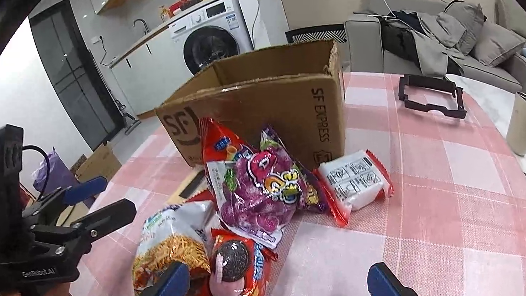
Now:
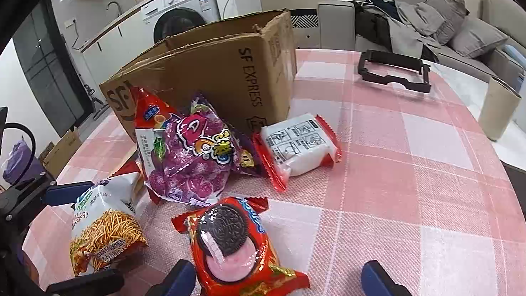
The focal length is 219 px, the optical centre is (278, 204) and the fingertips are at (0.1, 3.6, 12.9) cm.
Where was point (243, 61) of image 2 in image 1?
[315, 100]
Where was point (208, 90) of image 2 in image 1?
[275, 122]
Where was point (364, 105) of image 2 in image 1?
[409, 134]
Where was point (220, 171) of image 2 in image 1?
[286, 210]
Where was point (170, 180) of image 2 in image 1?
[240, 215]
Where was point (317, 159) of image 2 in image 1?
[373, 195]
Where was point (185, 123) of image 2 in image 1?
[255, 160]
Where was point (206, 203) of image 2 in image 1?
[272, 237]
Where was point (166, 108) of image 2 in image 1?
[237, 139]
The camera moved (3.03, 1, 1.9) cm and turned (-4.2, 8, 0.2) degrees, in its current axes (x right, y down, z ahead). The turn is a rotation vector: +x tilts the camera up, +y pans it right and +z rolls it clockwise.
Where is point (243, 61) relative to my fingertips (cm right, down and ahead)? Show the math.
Match in image 1: (315, 100)
Lens distortion: too large to triangulate
Estimated depth: about 12.5 cm
Right of the camera: about -2.4 cm
Down from the camera: about -9.8 cm
Offset = (right, down, depth) - fingertips = (-2.4, -9.8, 12.5) - (0.1, 3.6, 12.9) = (-2.5, -13.4, -0.4) cm
If I closed now, would that point be between the fingertips? no
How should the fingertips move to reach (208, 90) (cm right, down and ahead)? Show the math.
Match in image 1: (275, 122)
Lens distortion: too large to triangulate
Estimated depth: about 15.0 cm
Right of the camera: about -5.5 cm
Down from the camera: about -9.0 cm
Offset = (right, down, depth) - fingertips = (-5.5, -9.0, 15.0) - (0.1, 3.6, 12.9) = (-5.6, -12.6, 2.1) cm
If I closed now, would that point be between the fingertips? no
